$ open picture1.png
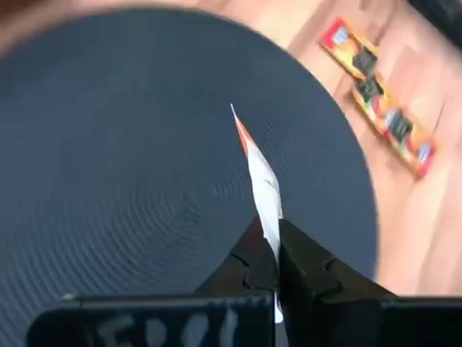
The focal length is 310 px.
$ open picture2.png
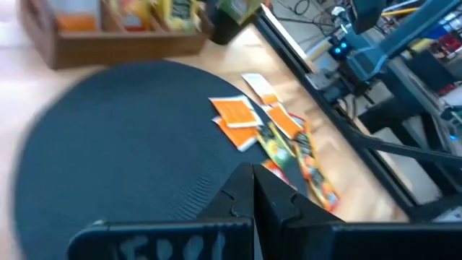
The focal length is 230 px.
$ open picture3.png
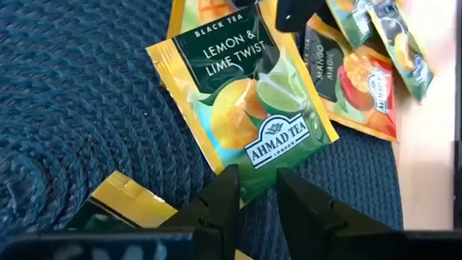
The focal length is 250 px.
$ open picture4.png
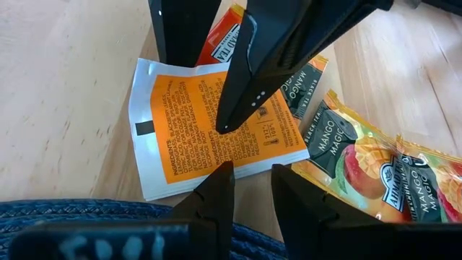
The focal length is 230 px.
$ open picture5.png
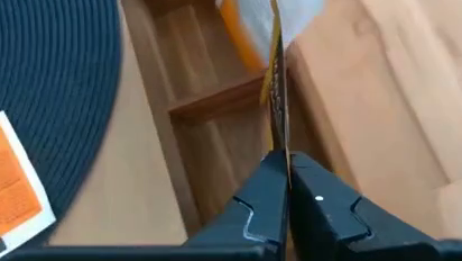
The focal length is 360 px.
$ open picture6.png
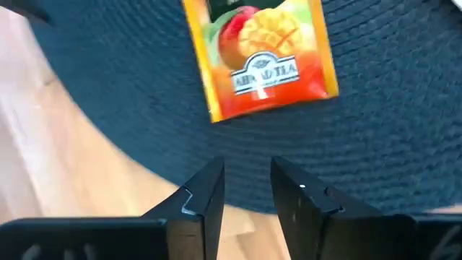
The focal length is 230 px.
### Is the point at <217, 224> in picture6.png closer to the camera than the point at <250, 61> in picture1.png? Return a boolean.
True

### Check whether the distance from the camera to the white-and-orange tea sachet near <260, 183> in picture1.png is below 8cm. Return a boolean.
False

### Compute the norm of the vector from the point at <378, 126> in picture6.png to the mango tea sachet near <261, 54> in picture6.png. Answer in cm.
6.5cm

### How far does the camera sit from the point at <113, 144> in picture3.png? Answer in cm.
9.0cm

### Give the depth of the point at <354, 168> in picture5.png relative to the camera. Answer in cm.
20.5cm

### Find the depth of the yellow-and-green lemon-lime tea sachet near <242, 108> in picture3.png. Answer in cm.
10.6cm

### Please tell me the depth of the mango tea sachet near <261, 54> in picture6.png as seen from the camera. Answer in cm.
11.8cm

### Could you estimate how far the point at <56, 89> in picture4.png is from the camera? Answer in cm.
10.5cm

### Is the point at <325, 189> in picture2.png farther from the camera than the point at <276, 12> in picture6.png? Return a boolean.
True

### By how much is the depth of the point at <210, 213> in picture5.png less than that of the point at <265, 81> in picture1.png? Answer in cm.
11.7cm

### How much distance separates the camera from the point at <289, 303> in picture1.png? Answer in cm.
8.2cm

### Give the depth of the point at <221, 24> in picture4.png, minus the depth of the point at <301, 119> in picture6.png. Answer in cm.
2.6cm

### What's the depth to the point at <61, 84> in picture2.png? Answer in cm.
26.0cm

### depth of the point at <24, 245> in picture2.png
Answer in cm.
17.7cm

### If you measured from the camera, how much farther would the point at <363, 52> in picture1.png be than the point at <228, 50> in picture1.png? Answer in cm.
7.3cm

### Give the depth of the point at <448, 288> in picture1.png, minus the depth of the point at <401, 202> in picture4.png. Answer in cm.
20.8cm

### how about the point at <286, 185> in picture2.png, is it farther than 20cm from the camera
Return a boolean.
False

